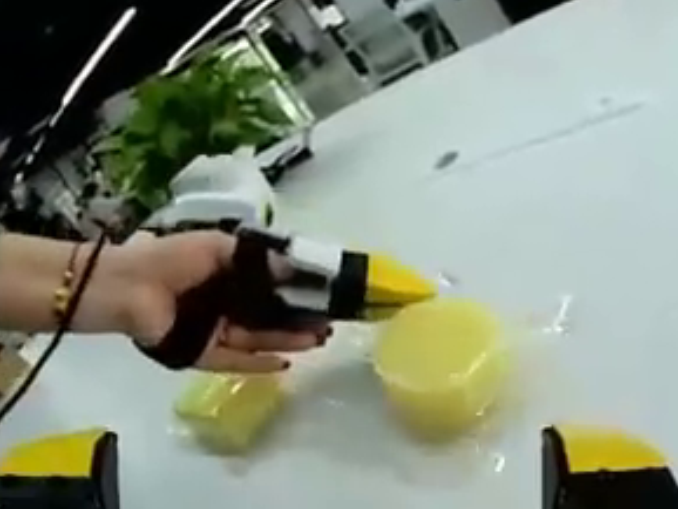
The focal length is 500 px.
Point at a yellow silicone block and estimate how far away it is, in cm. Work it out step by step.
Position in the image: (444, 350)
Opposite edges: (387, 390), (503, 339)
Size in the image = sqrt((503 - 387)^2 + (390 - 339)^2) = 127 px
Actual size ≈ 7.2 cm
Depth = focal length * actual size / size in the image = 500 * 7.2 / 127 = 28.3 cm
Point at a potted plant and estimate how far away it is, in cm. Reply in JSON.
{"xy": [214, 109], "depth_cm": 83.7}
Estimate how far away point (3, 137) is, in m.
4.98
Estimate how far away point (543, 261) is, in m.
0.34
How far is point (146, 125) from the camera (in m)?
0.81
